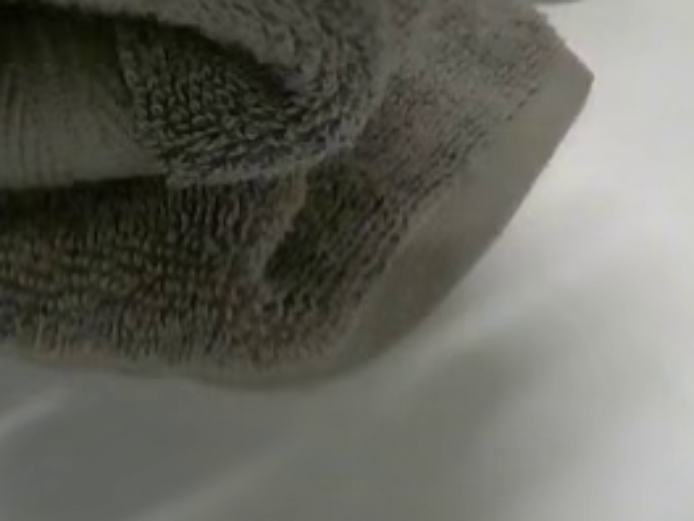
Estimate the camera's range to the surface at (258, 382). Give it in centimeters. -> The surface at (258, 382) sits about 20.9 centimeters away.
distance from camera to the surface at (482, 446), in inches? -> That's 8.7 inches.
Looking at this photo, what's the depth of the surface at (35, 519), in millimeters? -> Close to 176 millimeters.
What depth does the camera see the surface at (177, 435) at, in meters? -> Somewhere near 0.196 meters.
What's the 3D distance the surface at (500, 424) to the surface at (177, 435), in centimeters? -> My estimate is 7.1 centimeters.
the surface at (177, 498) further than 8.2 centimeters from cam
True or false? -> True
